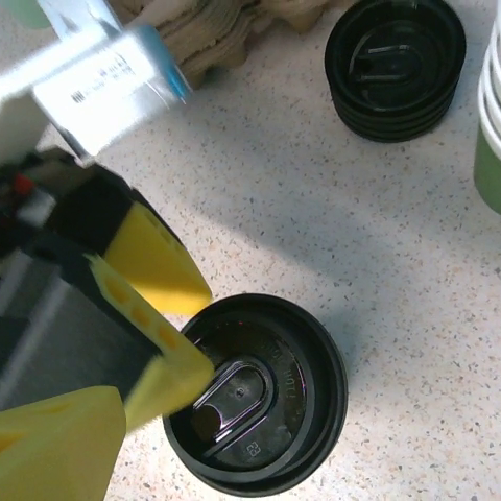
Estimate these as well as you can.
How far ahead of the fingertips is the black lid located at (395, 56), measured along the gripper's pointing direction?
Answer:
24.3 centimeters along the approach axis.
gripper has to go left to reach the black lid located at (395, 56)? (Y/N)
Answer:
N
